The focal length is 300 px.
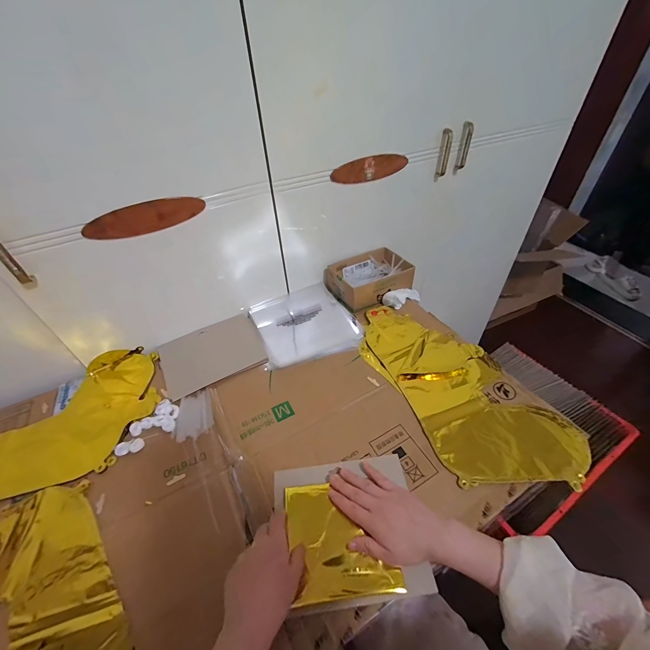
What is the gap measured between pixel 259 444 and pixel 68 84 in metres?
0.707

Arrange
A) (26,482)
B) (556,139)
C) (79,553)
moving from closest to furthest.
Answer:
(79,553) → (26,482) → (556,139)

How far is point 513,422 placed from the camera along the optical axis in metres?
0.514

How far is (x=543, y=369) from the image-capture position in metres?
0.900

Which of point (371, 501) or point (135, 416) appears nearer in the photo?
point (371, 501)

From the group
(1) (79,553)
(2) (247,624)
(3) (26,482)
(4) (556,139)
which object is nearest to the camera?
(2) (247,624)

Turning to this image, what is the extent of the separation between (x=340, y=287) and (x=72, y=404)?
599 millimetres

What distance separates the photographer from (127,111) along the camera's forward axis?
58.2 cm

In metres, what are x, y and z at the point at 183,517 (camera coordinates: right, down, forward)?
(-0.198, 0.270, 0.424)

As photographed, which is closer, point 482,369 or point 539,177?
point 482,369

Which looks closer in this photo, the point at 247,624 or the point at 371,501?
the point at 247,624

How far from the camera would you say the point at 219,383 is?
1.939ft

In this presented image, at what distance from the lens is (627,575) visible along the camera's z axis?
1165 mm

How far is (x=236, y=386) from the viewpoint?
585 mm

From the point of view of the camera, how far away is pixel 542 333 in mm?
1714

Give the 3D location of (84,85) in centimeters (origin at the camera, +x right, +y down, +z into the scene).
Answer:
(-43.0, -42.9, 54.1)

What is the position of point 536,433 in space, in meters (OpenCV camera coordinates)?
(0.350, 0.181, 0.502)

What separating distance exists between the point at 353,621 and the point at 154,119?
0.879 metres

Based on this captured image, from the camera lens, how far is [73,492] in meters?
0.450

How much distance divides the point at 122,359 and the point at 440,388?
0.660 m

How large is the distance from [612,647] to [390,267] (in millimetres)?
707

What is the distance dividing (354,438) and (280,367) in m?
0.202

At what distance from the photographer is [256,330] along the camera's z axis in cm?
69.3
